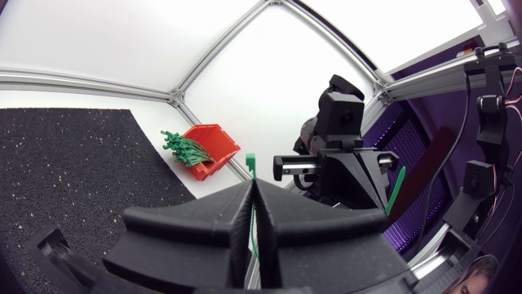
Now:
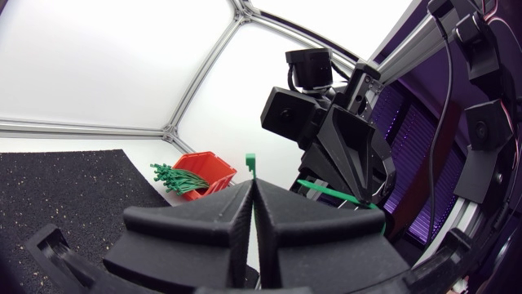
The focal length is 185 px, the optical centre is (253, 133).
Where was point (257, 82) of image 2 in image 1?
[275, 65]
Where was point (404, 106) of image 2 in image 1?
[402, 119]
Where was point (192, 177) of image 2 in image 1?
[198, 149]
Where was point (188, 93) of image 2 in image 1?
[202, 61]
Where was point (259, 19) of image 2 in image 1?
[289, 4]
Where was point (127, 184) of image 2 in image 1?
[134, 149]
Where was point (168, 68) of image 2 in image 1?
[190, 32]
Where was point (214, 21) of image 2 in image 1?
out of view
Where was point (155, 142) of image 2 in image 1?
[160, 105]
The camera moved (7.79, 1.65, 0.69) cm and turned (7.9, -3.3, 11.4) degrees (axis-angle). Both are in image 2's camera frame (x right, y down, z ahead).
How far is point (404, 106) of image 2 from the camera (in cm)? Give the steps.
In image 1: (402, 119)
Lens distortion: too large to triangulate
Depth ≈ 200.3 cm
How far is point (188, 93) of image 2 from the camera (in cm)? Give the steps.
In image 1: (202, 61)
Lens distortion: too large to triangulate
Depth ≈ 87.5 cm
